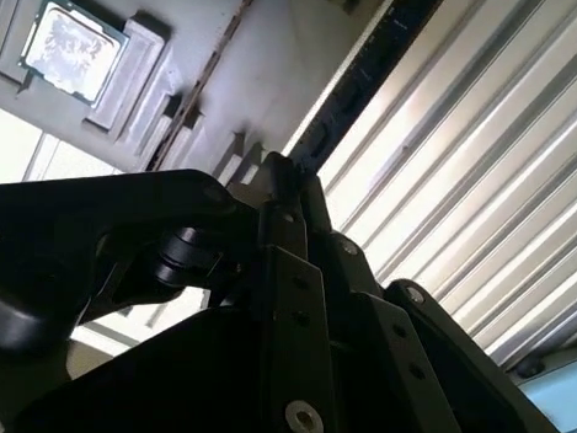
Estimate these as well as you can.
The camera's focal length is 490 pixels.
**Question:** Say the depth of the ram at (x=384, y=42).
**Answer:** Approx. 5.3 inches.

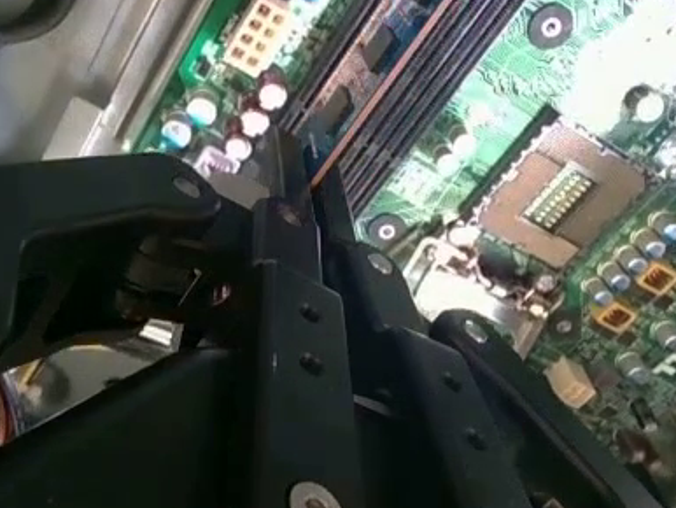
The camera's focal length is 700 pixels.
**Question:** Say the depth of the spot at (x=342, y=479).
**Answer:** Approx. 2.8 inches.

